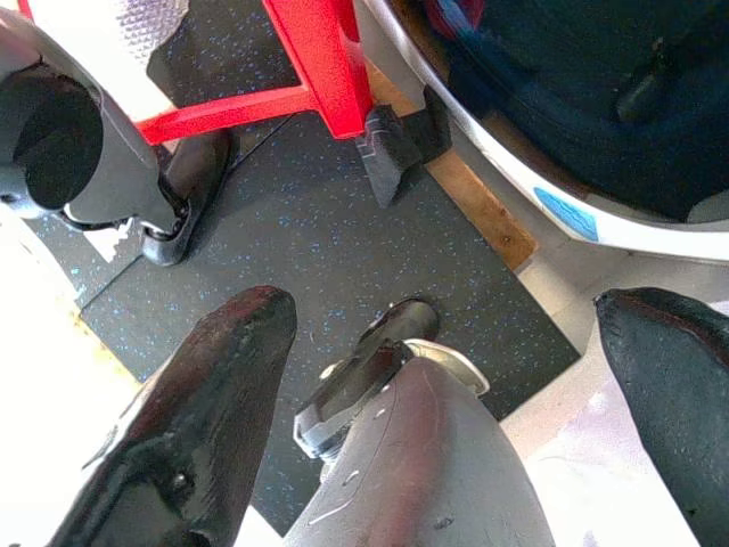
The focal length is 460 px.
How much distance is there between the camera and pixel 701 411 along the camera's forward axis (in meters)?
0.070

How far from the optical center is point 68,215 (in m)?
0.350

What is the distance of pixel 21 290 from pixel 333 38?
60.0 centimetres

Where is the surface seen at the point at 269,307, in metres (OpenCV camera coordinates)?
(-0.018, 0.007, 0.085)

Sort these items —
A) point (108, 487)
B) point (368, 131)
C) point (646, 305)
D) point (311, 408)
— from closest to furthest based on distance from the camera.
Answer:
point (108, 487) < point (646, 305) < point (311, 408) < point (368, 131)

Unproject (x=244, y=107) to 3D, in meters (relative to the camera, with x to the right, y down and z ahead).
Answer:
(-0.117, -0.156, 0.443)

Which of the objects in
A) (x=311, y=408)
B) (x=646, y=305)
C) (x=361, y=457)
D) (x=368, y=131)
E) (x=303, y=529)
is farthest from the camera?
(x=368, y=131)

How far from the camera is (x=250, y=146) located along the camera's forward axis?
0.604m

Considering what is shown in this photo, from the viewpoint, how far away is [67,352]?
70.4 centimetres

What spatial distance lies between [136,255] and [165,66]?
0.834 ft

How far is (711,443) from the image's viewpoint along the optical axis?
0.068 metres

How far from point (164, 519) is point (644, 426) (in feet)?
0.278

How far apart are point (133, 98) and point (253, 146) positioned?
171 mm

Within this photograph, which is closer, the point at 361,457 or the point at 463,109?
the point at 361,457

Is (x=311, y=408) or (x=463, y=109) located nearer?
(x=311, y=408)

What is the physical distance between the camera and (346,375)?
267 mm

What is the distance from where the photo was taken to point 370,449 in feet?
0.547

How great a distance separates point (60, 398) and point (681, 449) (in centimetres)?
84.2

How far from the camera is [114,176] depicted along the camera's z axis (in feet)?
1.233

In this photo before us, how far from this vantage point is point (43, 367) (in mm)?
703

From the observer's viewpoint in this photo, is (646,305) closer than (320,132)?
Yes

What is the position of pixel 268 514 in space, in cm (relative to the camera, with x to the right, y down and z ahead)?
(-13.6, 34.6, 64.4)
